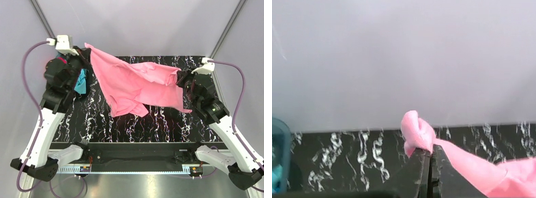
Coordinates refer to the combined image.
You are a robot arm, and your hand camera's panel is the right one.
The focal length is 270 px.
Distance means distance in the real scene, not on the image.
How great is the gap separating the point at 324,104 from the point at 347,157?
14.5 cm

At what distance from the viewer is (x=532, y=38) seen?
2.052ft

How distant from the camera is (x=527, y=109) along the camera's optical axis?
813mm

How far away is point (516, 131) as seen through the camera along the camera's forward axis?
0.82 meters

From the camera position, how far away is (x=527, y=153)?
0.76 meters

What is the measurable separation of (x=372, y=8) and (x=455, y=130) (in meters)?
0.44

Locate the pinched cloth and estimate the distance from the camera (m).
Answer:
[419,131], 0.137 m

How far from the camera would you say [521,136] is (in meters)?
0.81

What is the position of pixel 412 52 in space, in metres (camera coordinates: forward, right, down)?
(0.607, 0.020, -0.104)

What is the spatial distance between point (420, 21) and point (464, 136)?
382 millimetres

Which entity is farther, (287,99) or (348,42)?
(287,99)

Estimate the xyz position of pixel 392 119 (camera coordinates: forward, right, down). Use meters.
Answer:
(0.751, -0.031, 0.059)

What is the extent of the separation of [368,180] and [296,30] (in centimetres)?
36.2

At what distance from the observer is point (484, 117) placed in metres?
0.81

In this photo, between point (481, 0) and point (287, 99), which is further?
point (287, 99)

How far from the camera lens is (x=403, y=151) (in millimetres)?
717

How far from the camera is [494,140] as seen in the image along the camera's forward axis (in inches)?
30.81
